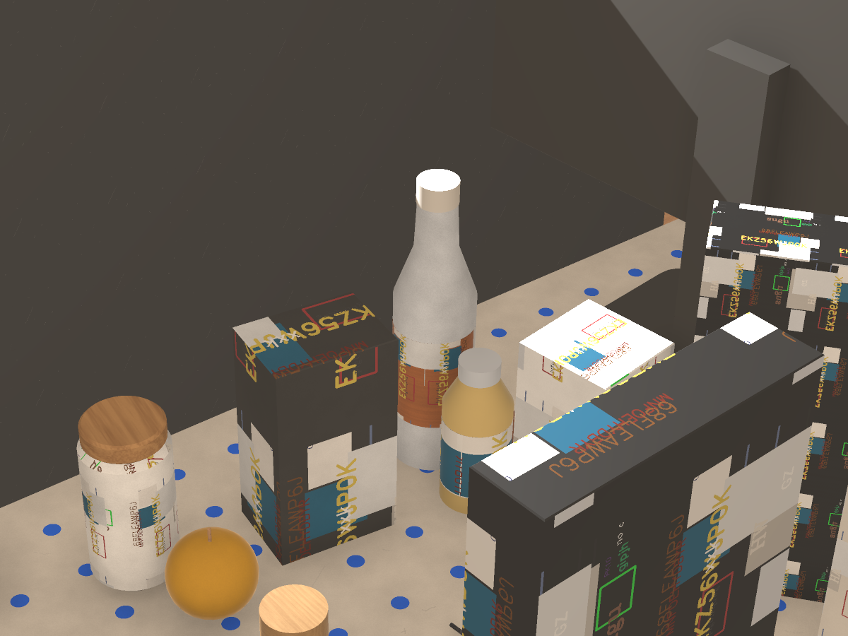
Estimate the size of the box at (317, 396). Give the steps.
Physical size ≈ 17.6 cm
Opposite edges: (313, 303), (326, 549)
Apparent size = √((326 − 313)² + (549 − 303)²) = 246 px
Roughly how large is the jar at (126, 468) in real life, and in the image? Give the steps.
Physical size ≈ 13.5 cm
Opposite edges: (119, 396), (140, 590)
Apparent size = √((140 − 119)² + (590 − 396)²) = 195 px
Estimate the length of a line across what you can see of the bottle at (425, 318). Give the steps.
Physical size ≈ 5.8 cm
Opposite edges: (393, 318), (475, 320)
Apparent size = √((475 − 393)² + (320 − 318)²) = 82 px
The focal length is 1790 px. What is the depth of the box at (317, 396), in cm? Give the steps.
Depth = focal length × physical size ÷ apparent size = 1790 × 17.6 ÷ 246 = 128.1 cm
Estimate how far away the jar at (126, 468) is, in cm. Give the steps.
Depth = focal length × physical size ÷ apparent size = 1790 × 13.5 ÷ 195 = 123.9 cm
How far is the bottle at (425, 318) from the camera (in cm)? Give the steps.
Depth = focal length × physical size ÷ apparent size = 1790 × 5.8 ÷ 82 = 126.6 cm
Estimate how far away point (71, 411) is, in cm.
151.8
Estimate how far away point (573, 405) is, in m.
1.122
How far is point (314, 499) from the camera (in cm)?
121.6
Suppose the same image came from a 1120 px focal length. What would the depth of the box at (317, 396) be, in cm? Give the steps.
Depth = focal length × physical size ÷ apparent size = 1120 × 17.6 ÷ 246 = 80.1 cm
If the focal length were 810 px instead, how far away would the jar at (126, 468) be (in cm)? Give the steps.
Depth = focal length × physical size ÷ apparent size = 810 × 13.5 ÷ 195 = 56.1 cm
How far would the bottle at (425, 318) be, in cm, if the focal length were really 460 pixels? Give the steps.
Depth = focal length × physical size ÷ apparent size = 460 × 5.8 ÷ 82 = 32.5 cm
